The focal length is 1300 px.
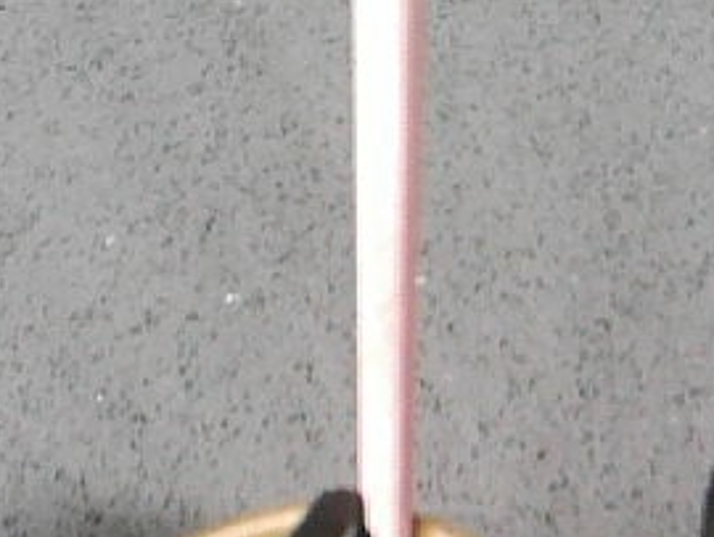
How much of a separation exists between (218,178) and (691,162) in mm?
143

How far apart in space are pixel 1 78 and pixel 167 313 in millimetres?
119

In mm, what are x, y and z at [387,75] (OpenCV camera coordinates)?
(4, -23, 158)

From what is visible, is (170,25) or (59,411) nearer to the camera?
(59,411)

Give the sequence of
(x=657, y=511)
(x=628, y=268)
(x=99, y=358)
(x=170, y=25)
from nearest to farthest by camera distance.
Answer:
(x=657, y=511), (x=628, y=268), (x=99, y=358), (x=170, y=25)

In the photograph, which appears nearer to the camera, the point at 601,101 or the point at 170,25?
the point at 601,101

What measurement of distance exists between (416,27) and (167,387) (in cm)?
22.8

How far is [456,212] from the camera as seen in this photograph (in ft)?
1.231

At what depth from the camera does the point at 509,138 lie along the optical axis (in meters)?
0.385

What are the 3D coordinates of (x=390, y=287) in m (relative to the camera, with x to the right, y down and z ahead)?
(0.004, 0.002, 0.171)

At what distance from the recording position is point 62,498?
0.356 meters

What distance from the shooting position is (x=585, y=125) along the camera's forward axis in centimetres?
38.1

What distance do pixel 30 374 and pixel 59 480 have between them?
0.036 metres

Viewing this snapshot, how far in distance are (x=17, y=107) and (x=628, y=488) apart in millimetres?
238

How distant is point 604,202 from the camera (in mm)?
365

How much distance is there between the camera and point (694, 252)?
0.349 metres

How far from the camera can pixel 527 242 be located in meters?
0.364

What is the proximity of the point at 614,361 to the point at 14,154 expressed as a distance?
0.671 ft

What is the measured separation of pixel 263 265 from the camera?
0.382 m

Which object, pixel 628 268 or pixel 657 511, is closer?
pixel 657 511

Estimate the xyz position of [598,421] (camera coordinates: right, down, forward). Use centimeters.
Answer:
(6.2, 3.9, 33.0)

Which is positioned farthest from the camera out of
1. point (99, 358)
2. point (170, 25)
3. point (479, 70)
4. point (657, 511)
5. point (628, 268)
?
point (170, 25)

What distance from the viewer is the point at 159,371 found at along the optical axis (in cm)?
37.1
